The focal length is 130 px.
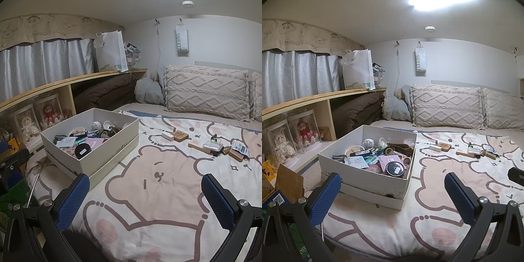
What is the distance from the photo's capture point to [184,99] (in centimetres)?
87.4

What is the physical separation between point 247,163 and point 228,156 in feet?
0.267

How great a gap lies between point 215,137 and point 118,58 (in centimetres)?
93.7

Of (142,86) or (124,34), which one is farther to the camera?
(124,34)

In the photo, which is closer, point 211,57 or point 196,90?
point 196,90

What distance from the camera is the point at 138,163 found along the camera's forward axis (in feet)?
1.436

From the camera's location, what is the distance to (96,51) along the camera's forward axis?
3.424 feet

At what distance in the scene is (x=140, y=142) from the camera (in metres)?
0.569

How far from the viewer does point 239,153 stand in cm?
36.6

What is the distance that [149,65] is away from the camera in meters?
1.408

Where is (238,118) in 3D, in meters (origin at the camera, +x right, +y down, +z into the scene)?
(0.751, -0.099, 0.700)

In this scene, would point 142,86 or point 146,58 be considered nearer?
point 142,86

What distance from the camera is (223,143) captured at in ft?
1.495

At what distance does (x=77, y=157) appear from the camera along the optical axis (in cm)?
33.1

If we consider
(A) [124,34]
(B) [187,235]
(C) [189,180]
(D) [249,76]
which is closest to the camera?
(B) [187,235]

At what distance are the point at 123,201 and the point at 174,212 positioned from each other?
127 millimetres

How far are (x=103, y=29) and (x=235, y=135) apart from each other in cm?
150.4

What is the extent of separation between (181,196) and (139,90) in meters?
0.950

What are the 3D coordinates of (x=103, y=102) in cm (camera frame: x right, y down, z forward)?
(-18.5, -19.5, 86.3)

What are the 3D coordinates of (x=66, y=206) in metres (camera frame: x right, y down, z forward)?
(-0.044, 0.049, 0.069)

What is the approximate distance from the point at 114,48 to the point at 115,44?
43mm

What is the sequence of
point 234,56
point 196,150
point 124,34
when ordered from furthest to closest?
point 124,34 → point 234,56 → point 196,150

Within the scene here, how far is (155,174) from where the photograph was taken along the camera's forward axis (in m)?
0.378
